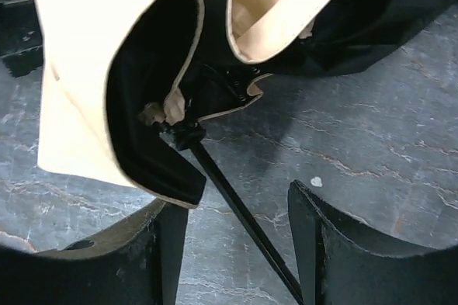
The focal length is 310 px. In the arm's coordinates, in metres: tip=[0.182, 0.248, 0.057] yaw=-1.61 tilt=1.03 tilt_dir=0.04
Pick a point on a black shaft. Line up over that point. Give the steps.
Black shaft: at (227, 191)
Going straight down, the gripper lands at: (248, 189)
Offset right in the picture ~ -0.013 m
Offset up in the picture ~ -0.001 m
Picture right, in the arm's axes = (cos(yaw), sin(yaw)) = (cos(-1.61), sin(-1.61)) = (-0.039, -0.999)
Picture up, in the arm's axes = (-sin(yaw), cos(yaw)) = (0.999, -0.039)
Move = offset right * picture right + offset up * picture up = -0.013 * (-0.039, -0.999) + (-0.001) * (0.999, -0.039) = (0.000, 0.013) m
Goal = tip + move = (0.182, 0.248) + (0.000, 0.013) = (0.182, 0.261) m
Distance to move = sqrt(0.000**2 + 0.013**2) = 0.013 m
Lined up to begin with (within 0.02 m)? 0.013 < 0.02, so yes
